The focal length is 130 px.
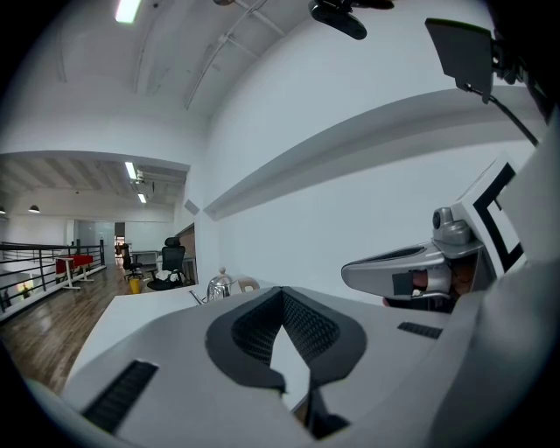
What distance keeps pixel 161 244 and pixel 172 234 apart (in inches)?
25.77

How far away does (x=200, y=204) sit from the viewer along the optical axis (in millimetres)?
1551

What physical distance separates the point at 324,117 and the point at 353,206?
1.285 ft

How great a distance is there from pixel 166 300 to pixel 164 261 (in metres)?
1.86

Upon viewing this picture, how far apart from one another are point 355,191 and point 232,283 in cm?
59.8

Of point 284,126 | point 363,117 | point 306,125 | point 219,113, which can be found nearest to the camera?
point 363,117

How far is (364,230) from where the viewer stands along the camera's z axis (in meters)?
0.49

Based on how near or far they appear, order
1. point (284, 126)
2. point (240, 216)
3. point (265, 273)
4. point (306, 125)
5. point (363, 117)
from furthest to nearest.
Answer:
point (240, 216) → point (265, 273) → point (284, 126) → point (306, 125) → point (363, 117)

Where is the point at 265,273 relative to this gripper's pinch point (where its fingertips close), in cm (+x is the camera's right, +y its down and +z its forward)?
(-11.8, 30.8, 80.9)

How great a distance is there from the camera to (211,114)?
63.69 inches

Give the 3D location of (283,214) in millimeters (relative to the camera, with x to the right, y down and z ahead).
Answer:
(19, -54, 800)

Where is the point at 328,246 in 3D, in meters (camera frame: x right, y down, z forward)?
(0.227, 0.108, 0.603)

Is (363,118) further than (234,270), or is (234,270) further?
(234,270)

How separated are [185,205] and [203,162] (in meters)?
0.65

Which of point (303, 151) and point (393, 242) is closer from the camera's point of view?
point (393, 242)

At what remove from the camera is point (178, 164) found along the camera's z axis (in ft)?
4.67

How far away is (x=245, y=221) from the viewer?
110.0 centimetres

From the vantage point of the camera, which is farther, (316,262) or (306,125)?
(316,262)

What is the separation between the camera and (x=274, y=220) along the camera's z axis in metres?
0.86

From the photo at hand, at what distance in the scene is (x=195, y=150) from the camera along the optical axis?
5.060 ft

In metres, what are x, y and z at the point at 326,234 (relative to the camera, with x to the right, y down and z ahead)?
(0.219, 0.054, 0.610)

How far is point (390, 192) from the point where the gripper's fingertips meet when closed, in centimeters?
54.6

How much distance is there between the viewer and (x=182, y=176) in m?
2.91

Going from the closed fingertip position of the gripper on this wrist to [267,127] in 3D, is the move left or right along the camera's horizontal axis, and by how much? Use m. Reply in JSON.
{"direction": "left", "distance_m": 0.088}

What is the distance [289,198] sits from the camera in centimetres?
77.0

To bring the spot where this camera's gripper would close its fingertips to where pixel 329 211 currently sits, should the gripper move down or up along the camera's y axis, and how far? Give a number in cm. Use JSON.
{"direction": "up", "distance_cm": 11.2}

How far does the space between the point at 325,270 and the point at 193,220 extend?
7.733 ft
